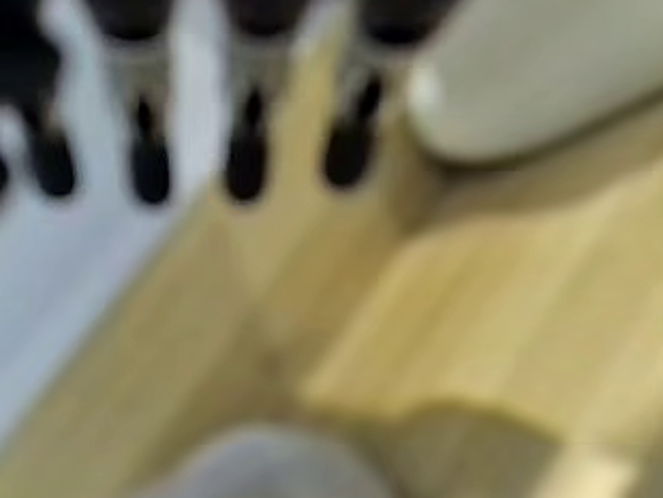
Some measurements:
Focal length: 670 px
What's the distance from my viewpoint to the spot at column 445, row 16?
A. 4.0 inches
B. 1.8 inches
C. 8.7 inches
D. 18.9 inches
A

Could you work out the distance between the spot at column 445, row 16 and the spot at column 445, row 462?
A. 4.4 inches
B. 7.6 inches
A

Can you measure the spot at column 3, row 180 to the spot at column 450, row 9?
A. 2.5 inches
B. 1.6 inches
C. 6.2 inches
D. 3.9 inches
A

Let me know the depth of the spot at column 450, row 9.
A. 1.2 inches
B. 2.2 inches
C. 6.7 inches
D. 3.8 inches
D

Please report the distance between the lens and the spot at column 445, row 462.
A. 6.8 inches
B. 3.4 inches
A

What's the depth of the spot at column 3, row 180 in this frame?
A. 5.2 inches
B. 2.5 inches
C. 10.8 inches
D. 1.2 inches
B

